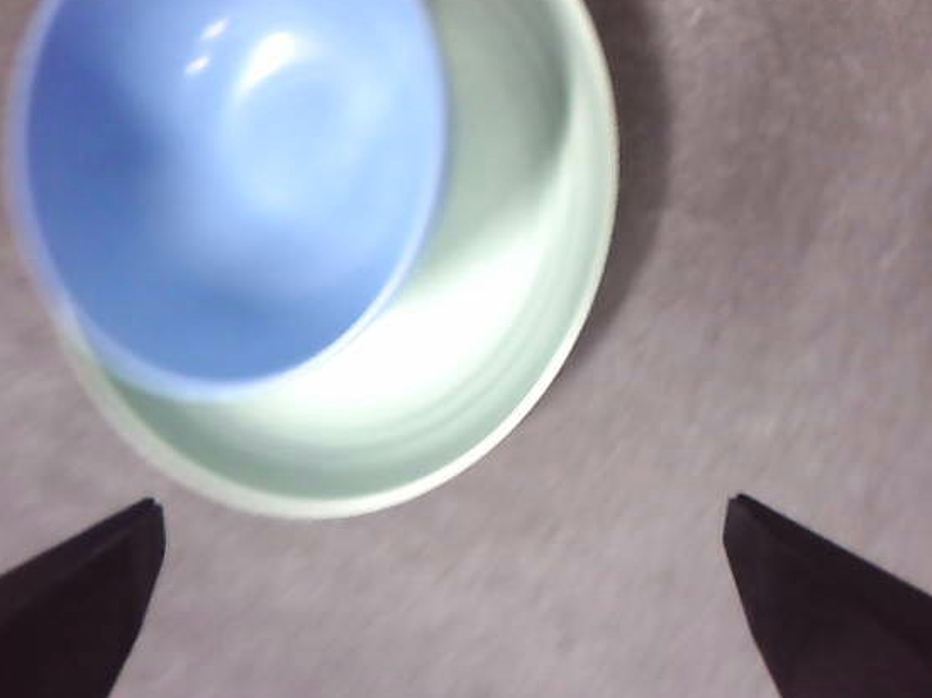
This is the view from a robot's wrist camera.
### How much do the fingers need to go left or right to get in line with the bowl at (229, 156)?
A: right: 8 centimeters B: left: 8 centimeters
B

### How far must you still advance to be level with the bowl at (229, 156)?
A: 5 centimeters B: 33 centimeters C: 17 centimeters D: 9 centimeters
C

### Identify whether the end effector should move up or down in the wrist image to point at the bowl at (229, 156).
A: down B: up
B

